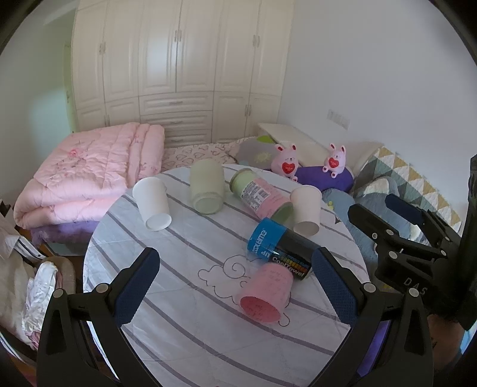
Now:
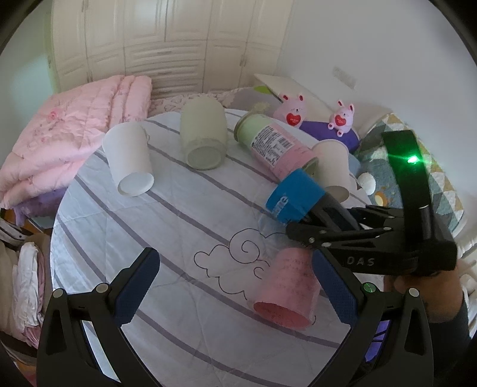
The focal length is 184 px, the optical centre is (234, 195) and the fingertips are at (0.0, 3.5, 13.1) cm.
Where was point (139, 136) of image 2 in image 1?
[160, 188]
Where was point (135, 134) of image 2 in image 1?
[157, 187]
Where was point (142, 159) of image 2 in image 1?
[162, 205]
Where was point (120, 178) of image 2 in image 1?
[147, 218]
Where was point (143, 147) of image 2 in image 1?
[163, 197]
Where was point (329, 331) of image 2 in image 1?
[301, 332]
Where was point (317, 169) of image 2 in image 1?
[292, 210]
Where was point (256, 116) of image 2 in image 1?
[246, 172]
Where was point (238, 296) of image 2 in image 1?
[227, 299]
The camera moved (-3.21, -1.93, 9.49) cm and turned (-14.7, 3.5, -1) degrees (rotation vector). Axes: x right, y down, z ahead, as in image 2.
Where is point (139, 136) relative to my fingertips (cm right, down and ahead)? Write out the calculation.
Same point in image 1: (160, 188)
Lens distortion: too large to triangulate
Depth by eye ≈ 22.2 cm
Right of the camera ≈ -13.2 cm
Down from the camera ≈ -8.2 cm
From the fingertips = (right, down, depth) − fingertips = (-13.2, -8.2, 22.2) − (0.0, 3.5, 13.1) = (-13.2, -11.7, 9.1) cm
Would closing now pinch that exact spot? no
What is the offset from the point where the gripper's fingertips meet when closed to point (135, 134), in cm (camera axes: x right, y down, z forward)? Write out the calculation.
Same point in image 1: (157, 187)
Lens distortion: too large to triangulate
Depth by eye ≈ 21.8 cm
Right of the camera ≈ -13.7 cm
Down from the camera ≈ -8.5 cm
From the fingertips = (right, down, depth) − fingertips = (-13.7, -8.5, 21.8) − (0.0, 3.5, 13.1) = (-13.7, -12.0, 8.7) cm
Would closing now pinch that exact spot? no
